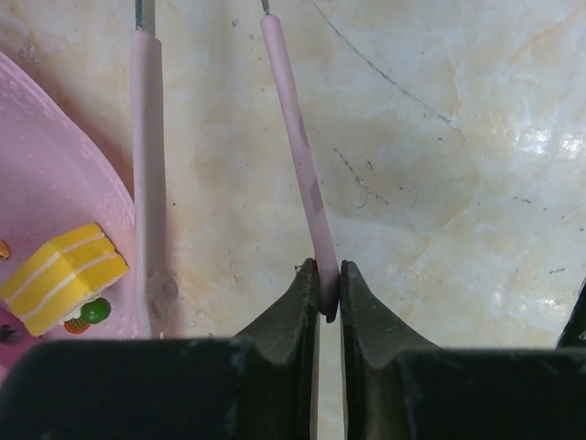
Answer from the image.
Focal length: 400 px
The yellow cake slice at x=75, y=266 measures 3 cm across.
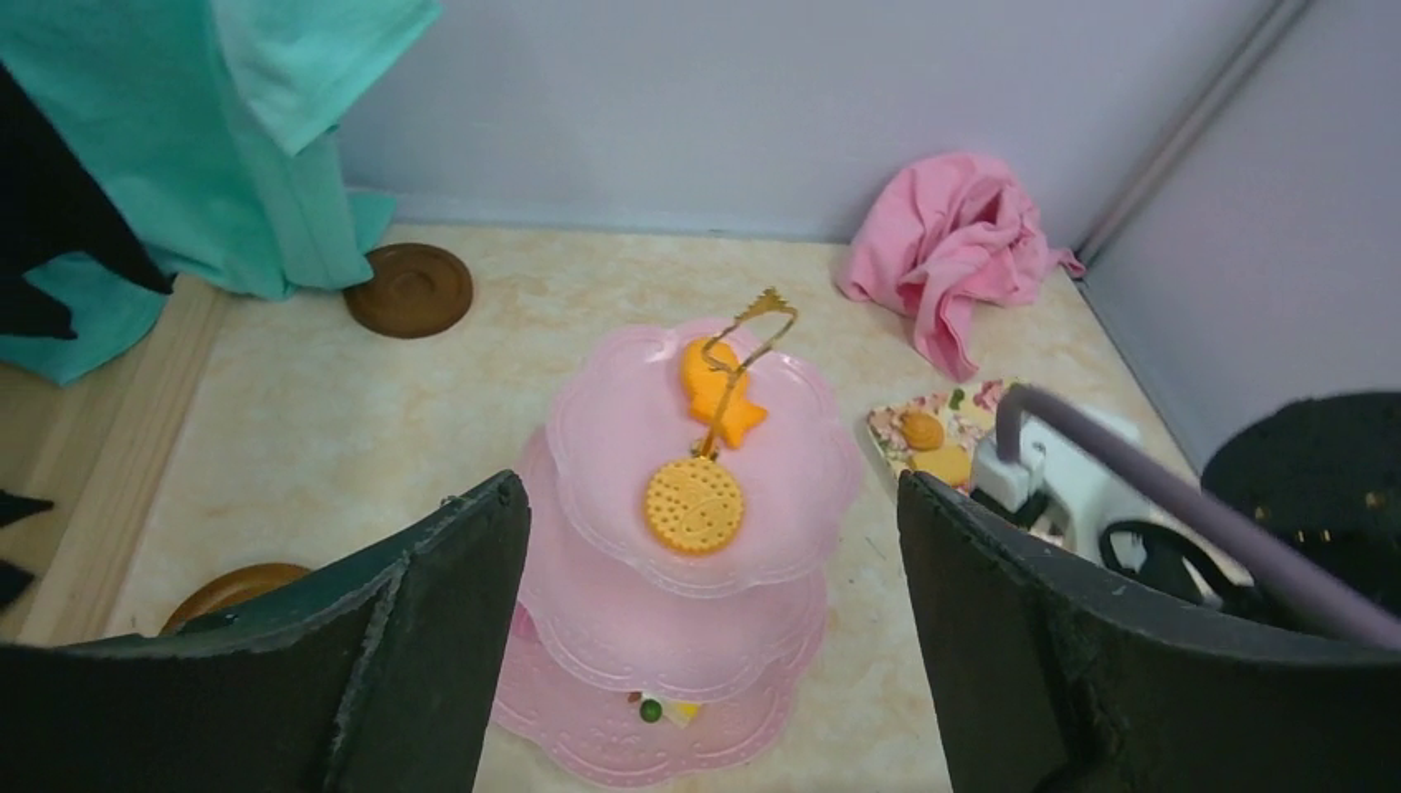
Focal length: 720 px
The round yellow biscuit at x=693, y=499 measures 5 cm across.
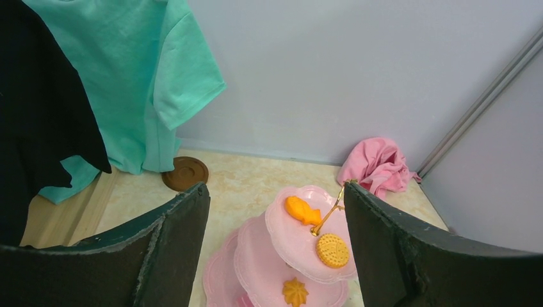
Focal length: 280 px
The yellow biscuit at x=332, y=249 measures 5 cm across.
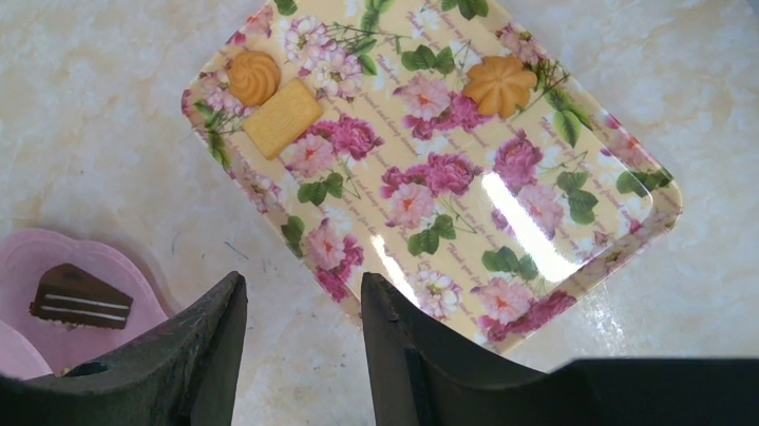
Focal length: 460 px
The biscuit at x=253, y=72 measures 4 cm across.
